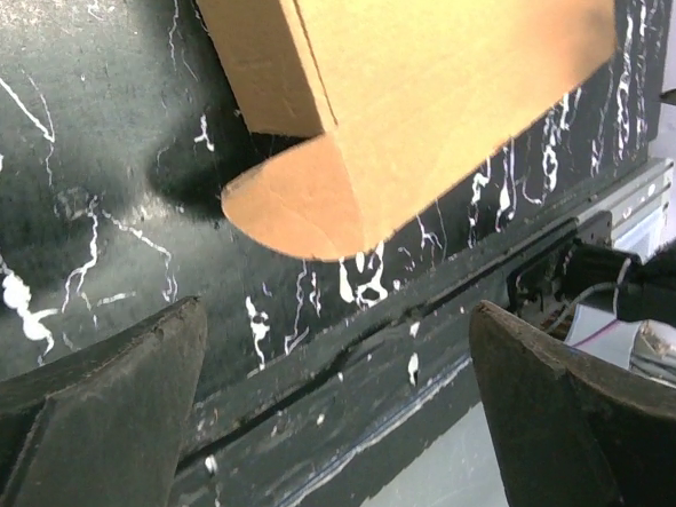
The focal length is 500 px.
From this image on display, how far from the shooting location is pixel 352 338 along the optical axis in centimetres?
32.8

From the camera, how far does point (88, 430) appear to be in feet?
0.271

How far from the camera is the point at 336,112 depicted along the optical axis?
19.5cm

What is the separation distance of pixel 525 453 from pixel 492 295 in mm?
344

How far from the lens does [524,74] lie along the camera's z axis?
0.277 metres

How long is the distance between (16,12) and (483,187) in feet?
1.022

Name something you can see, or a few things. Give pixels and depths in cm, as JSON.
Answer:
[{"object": "box", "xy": [416, 64], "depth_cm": 21.9}]

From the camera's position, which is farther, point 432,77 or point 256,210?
point 432,77

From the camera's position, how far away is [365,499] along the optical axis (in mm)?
370

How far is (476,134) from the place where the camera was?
10.16 inches

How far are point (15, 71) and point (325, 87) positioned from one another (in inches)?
4.38

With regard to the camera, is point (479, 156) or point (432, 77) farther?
point (479, 156)

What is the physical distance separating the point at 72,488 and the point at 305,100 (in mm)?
151

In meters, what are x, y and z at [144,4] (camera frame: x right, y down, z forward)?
(-0.078, -0.101, 0.198)

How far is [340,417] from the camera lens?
0.336m

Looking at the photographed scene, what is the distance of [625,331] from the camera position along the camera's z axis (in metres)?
0.689

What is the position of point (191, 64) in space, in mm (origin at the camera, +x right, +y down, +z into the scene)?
(-64, -83, 216)

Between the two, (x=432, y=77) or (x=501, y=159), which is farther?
(x=501, y=159)
